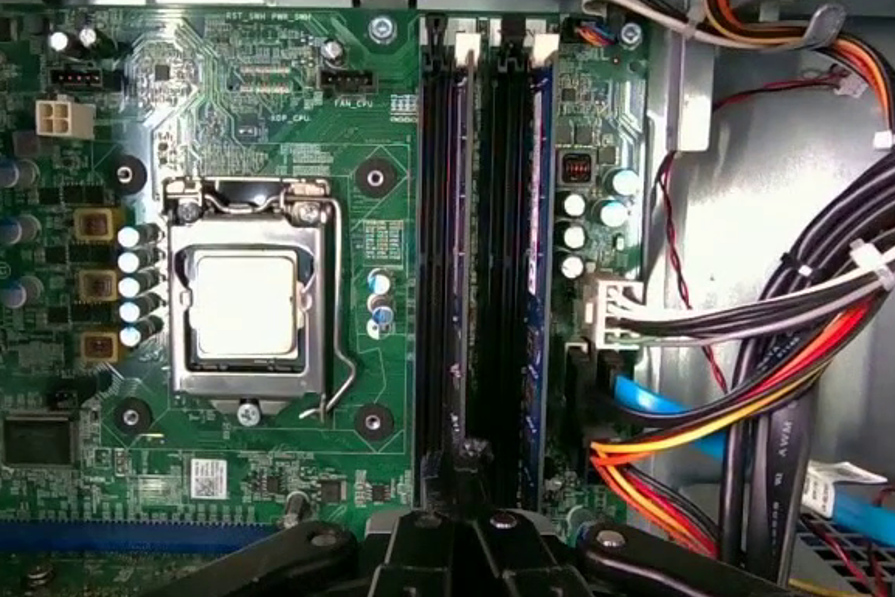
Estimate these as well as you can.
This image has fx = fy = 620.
**Width of the square processor socket at column 252, row 324 please. Report lengths in inches.**
1.2

**Would you say the CPU socket at column 252, row 270 is wider than 3 inches? True or false?**
False.

